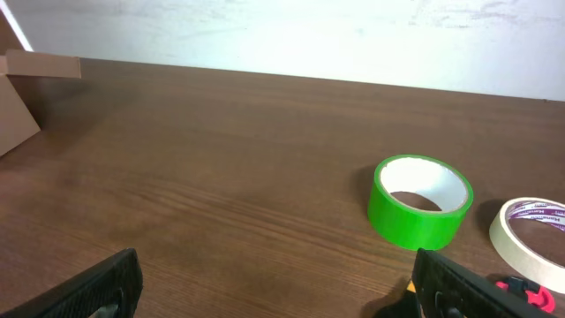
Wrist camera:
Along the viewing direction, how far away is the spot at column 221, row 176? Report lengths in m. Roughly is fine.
Roughly 0.38 m.
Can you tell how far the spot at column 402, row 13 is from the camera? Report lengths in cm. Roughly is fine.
Roughly 50 cm.
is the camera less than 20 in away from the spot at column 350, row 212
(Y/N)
Y.
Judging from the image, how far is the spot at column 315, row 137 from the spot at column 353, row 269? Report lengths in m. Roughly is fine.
Approximately 0.22 m.
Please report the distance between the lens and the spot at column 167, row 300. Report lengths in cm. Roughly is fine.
Roughly 25 cm from the viewpoint.
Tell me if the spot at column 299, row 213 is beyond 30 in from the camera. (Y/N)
N.
